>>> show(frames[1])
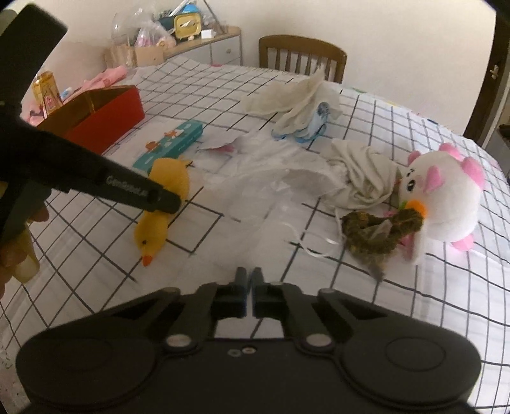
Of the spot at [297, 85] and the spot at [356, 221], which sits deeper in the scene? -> The spot at [297, 85]
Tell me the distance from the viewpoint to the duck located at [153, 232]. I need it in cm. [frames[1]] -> 18.6 cm
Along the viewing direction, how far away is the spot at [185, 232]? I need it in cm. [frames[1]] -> 20.9 cm
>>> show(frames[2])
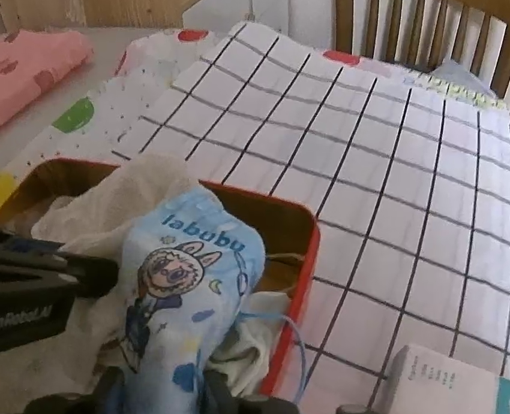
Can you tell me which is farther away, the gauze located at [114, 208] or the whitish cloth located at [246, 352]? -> The gauze
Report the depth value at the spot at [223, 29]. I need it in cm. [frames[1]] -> 92.7 cm
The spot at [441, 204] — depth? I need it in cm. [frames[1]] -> 14.9 cm
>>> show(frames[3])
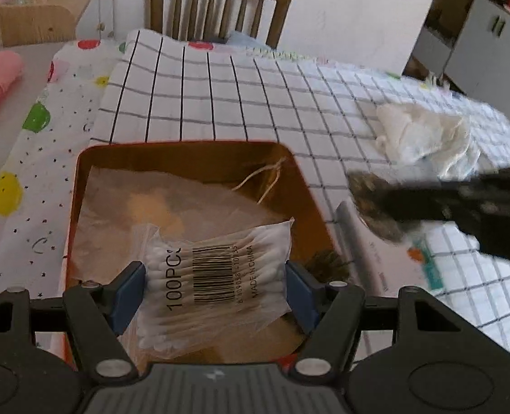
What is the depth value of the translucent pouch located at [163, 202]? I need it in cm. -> 25.8 cm
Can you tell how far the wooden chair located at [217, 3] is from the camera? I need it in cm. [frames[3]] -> 98.7 cm
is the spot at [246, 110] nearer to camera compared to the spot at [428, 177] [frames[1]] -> No
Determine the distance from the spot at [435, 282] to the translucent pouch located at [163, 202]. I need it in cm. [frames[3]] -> 25.9 cm
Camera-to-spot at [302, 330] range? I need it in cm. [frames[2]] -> 25.3 cm
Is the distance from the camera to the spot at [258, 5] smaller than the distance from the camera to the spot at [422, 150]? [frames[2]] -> No
